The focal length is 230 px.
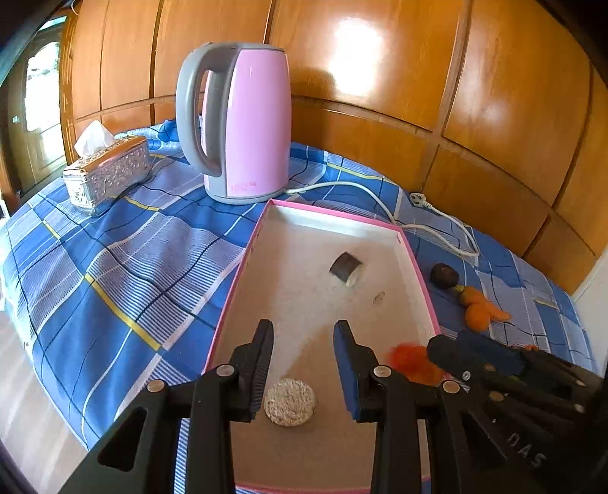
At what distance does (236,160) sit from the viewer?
287mm

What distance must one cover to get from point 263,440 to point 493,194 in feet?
1.95

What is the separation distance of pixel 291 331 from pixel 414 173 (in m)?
0.43

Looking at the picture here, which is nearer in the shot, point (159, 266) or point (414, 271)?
point (159, 266)

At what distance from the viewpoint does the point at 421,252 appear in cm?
31.5

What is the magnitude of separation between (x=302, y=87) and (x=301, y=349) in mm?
482

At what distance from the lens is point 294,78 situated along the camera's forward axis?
1.225 ft

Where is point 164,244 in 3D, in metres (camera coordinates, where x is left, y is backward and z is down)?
(0.169, -0.252, -0.026)

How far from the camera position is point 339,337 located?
0.11 m

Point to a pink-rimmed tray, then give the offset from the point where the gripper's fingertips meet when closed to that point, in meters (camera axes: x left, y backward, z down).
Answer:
(334, 213), offset (-0.044, -0.171, -0.103)

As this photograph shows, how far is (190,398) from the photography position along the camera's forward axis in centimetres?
6.8

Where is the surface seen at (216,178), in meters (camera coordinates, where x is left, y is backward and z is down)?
(0.124, -0.305, -0.125)

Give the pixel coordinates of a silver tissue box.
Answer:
(108, 173)

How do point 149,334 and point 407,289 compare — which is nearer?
point 149,334

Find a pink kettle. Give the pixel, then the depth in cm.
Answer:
[243,122], 25.3 cm

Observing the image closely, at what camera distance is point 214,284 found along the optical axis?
22.4cm

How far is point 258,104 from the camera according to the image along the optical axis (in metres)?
0.25

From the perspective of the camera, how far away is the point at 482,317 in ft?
0.72

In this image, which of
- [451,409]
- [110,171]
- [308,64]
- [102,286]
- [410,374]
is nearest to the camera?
[451,409]

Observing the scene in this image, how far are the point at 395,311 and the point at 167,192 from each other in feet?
1.31
